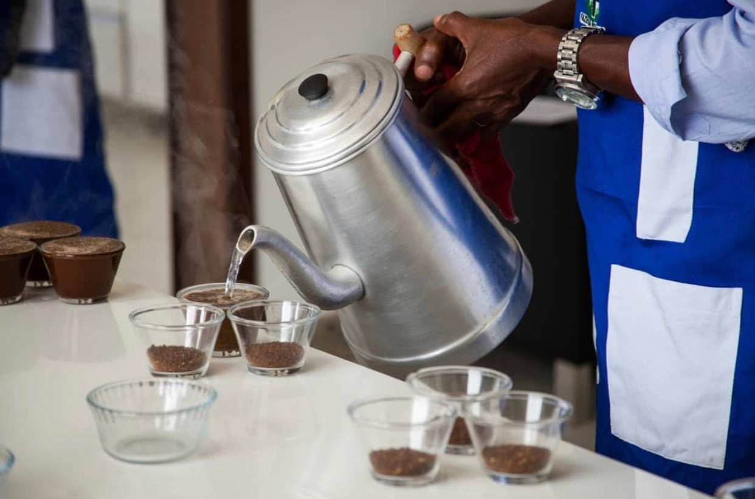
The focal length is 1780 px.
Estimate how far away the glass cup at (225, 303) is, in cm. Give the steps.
Opposite edges: (176, 295), (269, 295)
Real size ≈ 9.7 cm
Apparent size = 269 - 176 = 93 px
Distance = focal length × real size / apparent size = 1780 × 9.7 / 93 = 185.7 cm
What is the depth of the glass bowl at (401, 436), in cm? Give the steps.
Opposite edges: (346, 412), (455, 412)
Real size ≈ 9.3 cm
Apparent size = 455 - 346 = 109 px
Distance = focal length × real size / apparent size = 1780 × 9.3 / 109 = 151.9 cm
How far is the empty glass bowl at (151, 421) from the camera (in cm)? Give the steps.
Opposite edges: (87, 405), (217, 397)
Real size ≈ 11.4 cm
Apparent size = √((217 - 87)² + (405 - 397)²) = 130 px
Distance = focal length × real size / apparent size = 1780 × 11.4 / 130 = 156.1 cm
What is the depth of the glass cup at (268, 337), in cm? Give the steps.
Opposite edges: (227, 314), (320, 314)
Real size ≈ 9.2 cm
Apparent size = 320 - 227 = 93 px
Distance = focal length × real size / apparent size = 1780 × 9.2 / 93 = 176.1 cm
